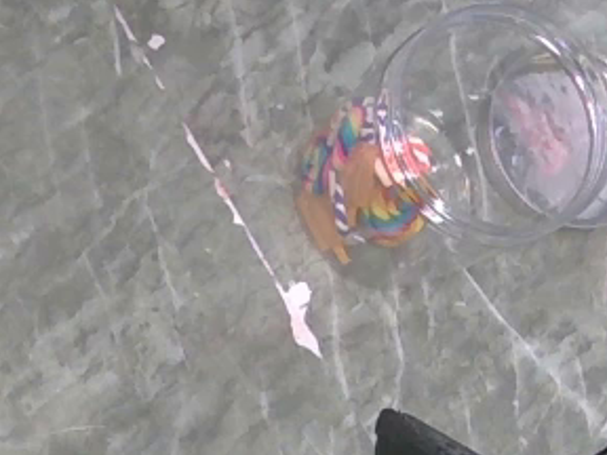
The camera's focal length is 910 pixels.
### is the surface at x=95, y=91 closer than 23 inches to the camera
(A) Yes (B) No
A

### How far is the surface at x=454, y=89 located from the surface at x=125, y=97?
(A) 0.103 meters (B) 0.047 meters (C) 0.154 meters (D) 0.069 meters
C

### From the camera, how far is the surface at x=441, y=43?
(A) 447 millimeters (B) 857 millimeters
A

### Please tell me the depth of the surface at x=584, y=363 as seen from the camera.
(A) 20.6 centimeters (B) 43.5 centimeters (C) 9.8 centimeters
B

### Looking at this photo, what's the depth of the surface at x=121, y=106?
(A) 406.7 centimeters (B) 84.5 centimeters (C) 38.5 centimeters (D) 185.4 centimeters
C

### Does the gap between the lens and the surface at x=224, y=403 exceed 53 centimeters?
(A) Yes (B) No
B

